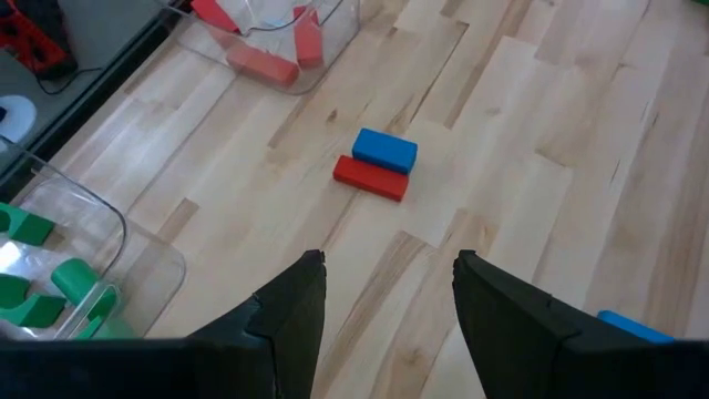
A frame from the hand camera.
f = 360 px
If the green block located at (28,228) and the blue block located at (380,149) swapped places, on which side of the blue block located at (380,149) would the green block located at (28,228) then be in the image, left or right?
Right.

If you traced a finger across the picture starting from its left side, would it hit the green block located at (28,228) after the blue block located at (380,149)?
No.

